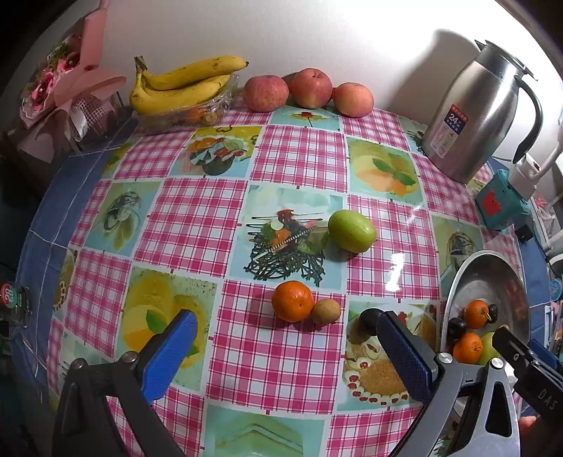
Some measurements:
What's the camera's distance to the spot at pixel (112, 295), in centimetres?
19cm
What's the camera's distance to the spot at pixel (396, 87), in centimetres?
29cm
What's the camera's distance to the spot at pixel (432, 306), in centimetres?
20cm
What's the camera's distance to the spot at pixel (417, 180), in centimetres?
27cm
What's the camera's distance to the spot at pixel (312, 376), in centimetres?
17cm
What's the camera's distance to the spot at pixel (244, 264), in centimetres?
21cm
